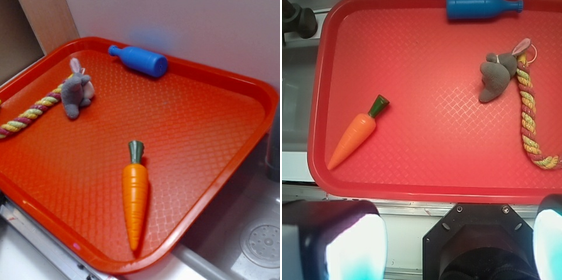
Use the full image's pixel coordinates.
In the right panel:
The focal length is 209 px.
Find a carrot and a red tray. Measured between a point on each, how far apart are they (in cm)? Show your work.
Carrot: at (355, 136), depth ≈ 31.7 cm
Red tray: at (448, 181), depth ≈ 32.8 cm
Offset in the image plane ≈ 16.1 cm
Depth offset = 32.8 - 31.7 = 1.1 cm
Total distance = √(offset in the image plane² + depth offset²) = √(16.1² + 1.1²) = 16.1 cm
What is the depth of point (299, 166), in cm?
34.9
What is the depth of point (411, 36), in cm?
34.9
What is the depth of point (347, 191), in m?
0.313
